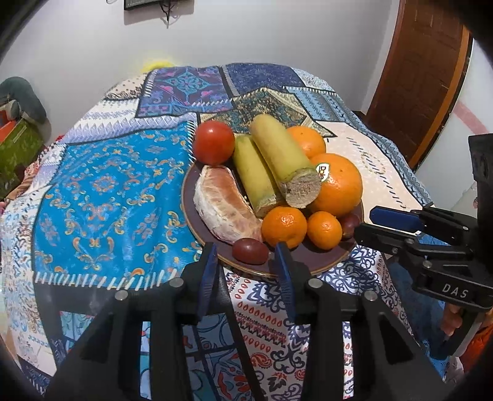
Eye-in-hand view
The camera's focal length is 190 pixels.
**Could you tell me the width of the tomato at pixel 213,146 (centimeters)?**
4.3 cm

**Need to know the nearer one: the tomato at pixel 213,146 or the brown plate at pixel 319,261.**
the brown plate

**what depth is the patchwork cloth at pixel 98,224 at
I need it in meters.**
0.151 m

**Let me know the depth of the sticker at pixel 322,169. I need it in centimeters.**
15.8 cm

